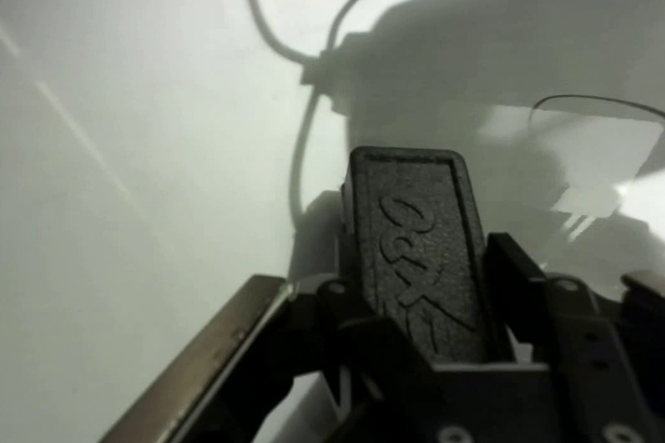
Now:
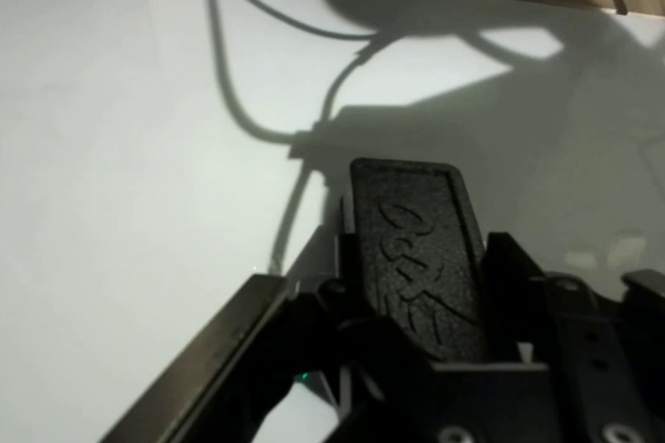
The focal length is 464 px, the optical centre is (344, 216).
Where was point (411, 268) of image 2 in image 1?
moved
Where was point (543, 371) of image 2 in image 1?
on the gripper
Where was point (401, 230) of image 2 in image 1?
moved
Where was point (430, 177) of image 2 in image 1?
moved
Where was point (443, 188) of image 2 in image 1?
moved
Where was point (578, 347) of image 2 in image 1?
on the gripper
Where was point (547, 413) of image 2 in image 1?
on the gripper
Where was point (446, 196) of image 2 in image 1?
moved
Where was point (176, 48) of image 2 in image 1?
out of view
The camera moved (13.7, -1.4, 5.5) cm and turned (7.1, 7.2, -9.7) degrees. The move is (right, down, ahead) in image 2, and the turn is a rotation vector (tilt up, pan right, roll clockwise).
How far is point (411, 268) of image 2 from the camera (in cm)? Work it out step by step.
Same point in image 1: it moved, so can't triangulate
Estimated depth ≈ 16.0 cm
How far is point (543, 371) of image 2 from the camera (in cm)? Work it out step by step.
Same point in image 1: it moves with the camera, so can't triangulate
Estimated depth ≈ 9.7 cm
